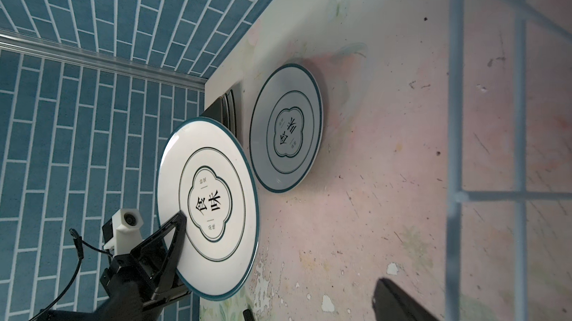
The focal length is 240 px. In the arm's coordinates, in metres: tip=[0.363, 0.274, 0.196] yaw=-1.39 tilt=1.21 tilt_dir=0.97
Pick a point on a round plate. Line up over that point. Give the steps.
Round plate: pixel (205, 182)
Where the gripper would land: (466, 258)
Offset right in the image ≈ -0.159 m
Offset up in the image ≈ 0.064 m
Image right, in the arm's axes = (cos(yaw), sin(yaw)) = (cos(-1.39), sin(-1.39)) = (0.180, -0.984)
Image up, in the arm's axes = (-sin(yaw), cos(yaw)) = (0.984, 0.180)
Move = offset right × image right + offset up × image up = -0.159 × (0.180, -0.984) + 0.064 × (0.984, 0.180) = (0.034, 0.168) m
Target = tip + move = (0.363, 0.274) + (0.034, 0.168) = (0.397, 0.442) m
Length of the move = √(0.034² + 0.168²) = 0.171 m
Lined up already (within 0.02 m)? 0.171 ≥ 0.02, so no
